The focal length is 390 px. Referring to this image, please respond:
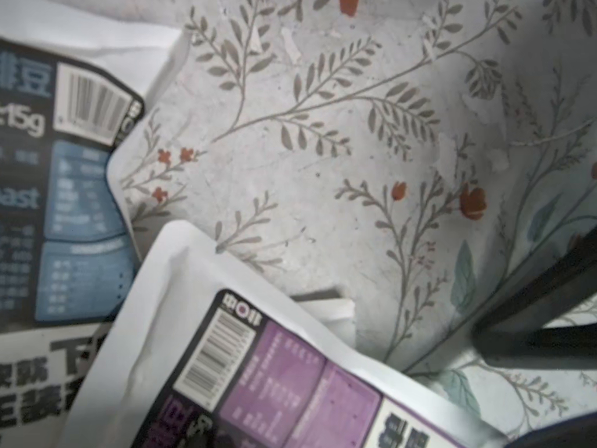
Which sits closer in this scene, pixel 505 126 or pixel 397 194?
pixel 397 194

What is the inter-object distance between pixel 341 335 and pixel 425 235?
46 mm

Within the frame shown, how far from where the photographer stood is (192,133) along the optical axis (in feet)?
0.35

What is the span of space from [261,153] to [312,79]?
28mm

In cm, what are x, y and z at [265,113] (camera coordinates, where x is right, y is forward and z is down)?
(-1.1, 11.9, -3.1)

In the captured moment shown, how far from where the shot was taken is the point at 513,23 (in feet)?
0.55

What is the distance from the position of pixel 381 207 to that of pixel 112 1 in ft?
0.33

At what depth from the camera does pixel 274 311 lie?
0.11 metres

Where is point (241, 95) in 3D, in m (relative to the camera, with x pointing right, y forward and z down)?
(-0.018, 0.115, -0.035)

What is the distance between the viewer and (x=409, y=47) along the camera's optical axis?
144 millimetres

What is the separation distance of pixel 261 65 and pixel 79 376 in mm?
93

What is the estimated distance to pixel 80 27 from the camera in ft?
0.27

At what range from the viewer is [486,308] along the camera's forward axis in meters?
0.17

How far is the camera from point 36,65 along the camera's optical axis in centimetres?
6.7

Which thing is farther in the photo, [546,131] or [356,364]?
[546,131]

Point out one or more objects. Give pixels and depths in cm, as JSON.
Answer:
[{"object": "purple pouch", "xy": [345, 429], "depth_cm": 10.9}]

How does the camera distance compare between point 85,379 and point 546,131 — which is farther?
point 546,131

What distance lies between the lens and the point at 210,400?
0.304 ft
